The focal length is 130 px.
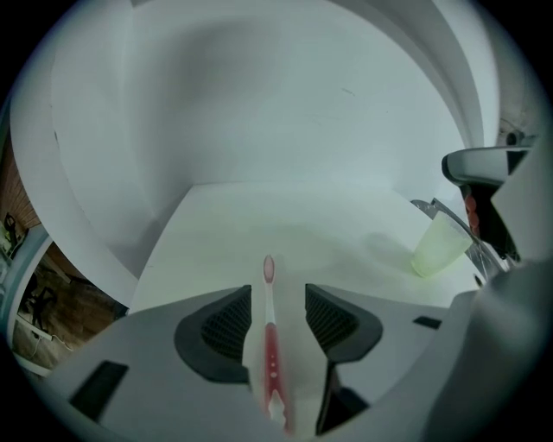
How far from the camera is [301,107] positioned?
26.0 centimetres

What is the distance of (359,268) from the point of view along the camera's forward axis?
6.58 inches

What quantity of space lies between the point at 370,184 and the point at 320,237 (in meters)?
0.434

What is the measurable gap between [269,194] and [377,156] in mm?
430

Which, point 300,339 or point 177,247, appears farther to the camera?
point 177,247

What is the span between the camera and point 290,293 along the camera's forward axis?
0.138 meters

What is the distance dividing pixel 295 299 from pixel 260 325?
4.7 centimetres

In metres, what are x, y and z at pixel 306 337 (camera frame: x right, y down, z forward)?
(0.028, 0.114, 0.101)

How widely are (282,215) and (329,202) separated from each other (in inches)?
5.42

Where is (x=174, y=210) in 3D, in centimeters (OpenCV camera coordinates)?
(-33.1, -3.7, 35.8)

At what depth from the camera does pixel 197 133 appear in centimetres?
25.0

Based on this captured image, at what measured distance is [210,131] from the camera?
0.257 m

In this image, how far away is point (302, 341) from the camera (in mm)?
98

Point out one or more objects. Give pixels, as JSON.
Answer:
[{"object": "pale green cup", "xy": [439, 247]}]

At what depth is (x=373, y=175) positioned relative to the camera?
1.424ft

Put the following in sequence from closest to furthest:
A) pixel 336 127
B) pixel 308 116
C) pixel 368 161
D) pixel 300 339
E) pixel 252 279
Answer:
pixel 300 339 → pixel 252 279 → pixel 308 116 → pixel 336 127 → pixel 368 161

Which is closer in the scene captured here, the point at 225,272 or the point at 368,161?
the point at 225,272

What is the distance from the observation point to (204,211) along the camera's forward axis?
0.236 metres
